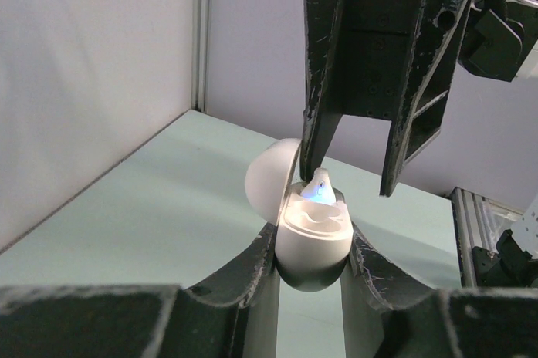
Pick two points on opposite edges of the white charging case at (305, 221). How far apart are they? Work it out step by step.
Actual size ~ 4.9 cm
Opposite edges: (272, 144), (331, 282)
Apparent size = sqrt((331 - 272)**2 + (282 - 144)**2) = 150 px
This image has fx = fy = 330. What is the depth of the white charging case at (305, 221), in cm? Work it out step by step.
Distance = focal length * actual size / apparent size = 330 * 4.9 / 150 = 10.8 cm
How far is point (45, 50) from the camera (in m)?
0.44
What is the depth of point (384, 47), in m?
0.18
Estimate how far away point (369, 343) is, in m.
0.06
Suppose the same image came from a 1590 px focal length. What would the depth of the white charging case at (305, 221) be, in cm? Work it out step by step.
Distance = focal length * actual size / apparent size = 1590 * 4.9 / 150 = 51.9 cm
